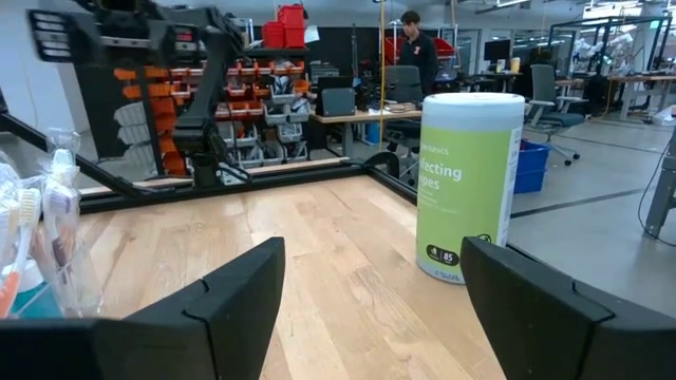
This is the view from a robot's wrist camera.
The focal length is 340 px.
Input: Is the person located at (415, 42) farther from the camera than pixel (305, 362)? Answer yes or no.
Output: yes
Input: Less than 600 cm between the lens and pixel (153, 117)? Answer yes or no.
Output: yes
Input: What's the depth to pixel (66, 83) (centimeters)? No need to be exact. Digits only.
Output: 358
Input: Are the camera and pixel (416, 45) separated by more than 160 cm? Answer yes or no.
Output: yes
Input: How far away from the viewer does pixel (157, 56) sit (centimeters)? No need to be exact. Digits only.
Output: 44
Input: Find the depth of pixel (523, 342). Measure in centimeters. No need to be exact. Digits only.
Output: 8
